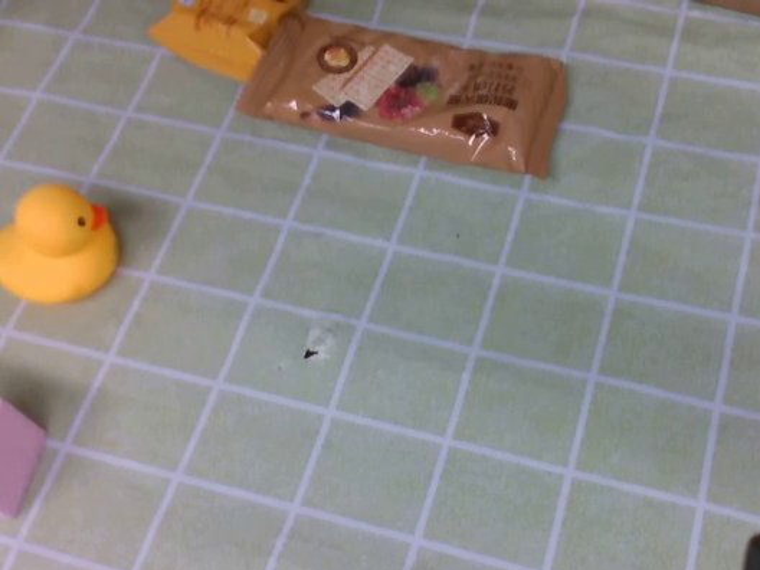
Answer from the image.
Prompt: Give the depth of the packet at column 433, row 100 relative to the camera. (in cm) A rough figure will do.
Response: 39 cm or so.

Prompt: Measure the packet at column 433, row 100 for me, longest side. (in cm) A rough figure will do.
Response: I'd say 14 cm.

